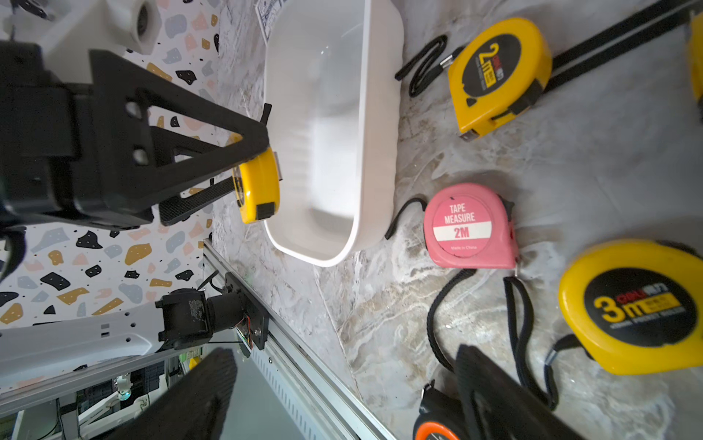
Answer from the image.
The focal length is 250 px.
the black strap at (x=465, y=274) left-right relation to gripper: right
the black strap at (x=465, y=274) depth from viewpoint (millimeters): 190
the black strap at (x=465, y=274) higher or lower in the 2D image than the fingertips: higher
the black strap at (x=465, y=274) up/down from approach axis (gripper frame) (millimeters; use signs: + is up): -33
